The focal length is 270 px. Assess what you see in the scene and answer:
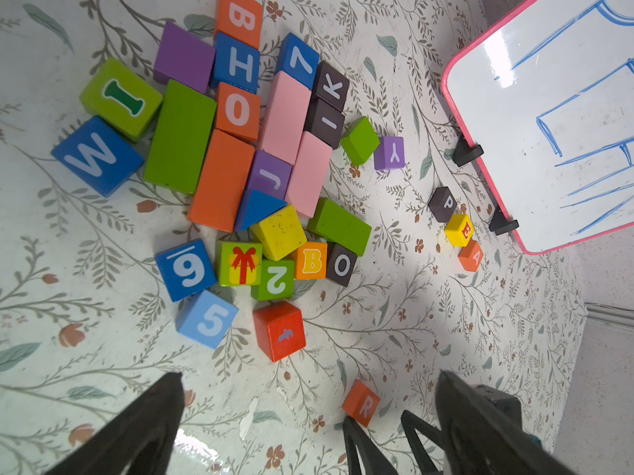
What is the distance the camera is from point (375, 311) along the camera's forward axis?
0.956 feet

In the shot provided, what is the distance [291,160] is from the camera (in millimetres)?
208

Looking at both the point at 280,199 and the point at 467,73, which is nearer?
the point at 280,199

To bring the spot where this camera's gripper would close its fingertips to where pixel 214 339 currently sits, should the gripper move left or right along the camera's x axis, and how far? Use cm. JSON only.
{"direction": "left", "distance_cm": 7.0}

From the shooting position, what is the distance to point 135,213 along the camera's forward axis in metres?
0.17

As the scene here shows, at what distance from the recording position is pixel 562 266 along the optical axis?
59.8 centimetres

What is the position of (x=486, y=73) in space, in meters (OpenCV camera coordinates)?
(0.185, -0.168, 0.289)

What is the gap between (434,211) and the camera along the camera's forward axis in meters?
0.33

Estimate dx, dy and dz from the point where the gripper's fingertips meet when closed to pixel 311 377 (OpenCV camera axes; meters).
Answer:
(-0.005, 0.072, 0.154)

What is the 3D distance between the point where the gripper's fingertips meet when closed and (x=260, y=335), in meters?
0.12

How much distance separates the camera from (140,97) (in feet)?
0.48

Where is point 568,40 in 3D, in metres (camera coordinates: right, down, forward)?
(0.250, -0.183, 0.264)

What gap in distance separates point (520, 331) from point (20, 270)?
0.66 m

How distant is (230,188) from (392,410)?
0.30 metres

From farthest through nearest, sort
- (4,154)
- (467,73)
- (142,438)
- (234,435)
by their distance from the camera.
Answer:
(467,73)
(234,435)
(4,154)
(142,438)

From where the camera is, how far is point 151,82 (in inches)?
6.51

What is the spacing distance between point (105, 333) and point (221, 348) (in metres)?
0.07

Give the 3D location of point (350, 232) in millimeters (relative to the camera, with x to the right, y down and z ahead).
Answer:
(30, -4, 245)

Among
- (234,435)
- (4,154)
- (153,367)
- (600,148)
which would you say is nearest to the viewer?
(4,154)

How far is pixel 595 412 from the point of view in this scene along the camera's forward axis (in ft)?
2.21

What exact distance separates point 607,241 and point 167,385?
85.4cm

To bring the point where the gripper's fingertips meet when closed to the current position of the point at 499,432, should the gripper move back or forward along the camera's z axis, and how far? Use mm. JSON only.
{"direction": "back", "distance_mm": 30}

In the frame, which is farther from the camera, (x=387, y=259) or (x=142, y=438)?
(x=387, y=259)

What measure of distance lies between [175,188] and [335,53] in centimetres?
18.6

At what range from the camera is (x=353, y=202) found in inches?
10.46

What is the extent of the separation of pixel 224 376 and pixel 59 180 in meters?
0.16

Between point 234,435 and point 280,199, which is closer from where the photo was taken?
point 280,199
